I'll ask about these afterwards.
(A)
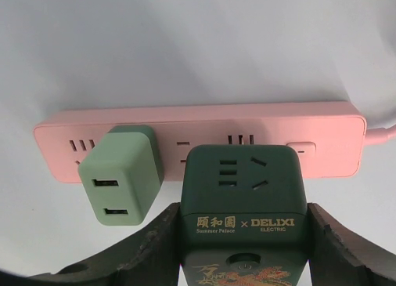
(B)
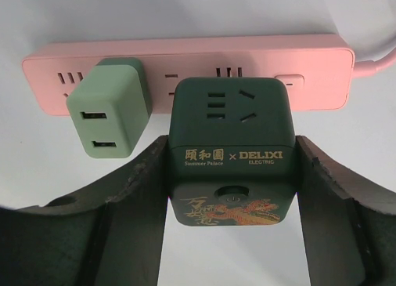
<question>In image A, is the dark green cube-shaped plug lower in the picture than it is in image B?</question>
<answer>yes</answer>
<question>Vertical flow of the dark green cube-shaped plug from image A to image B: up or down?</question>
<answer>up</answer>
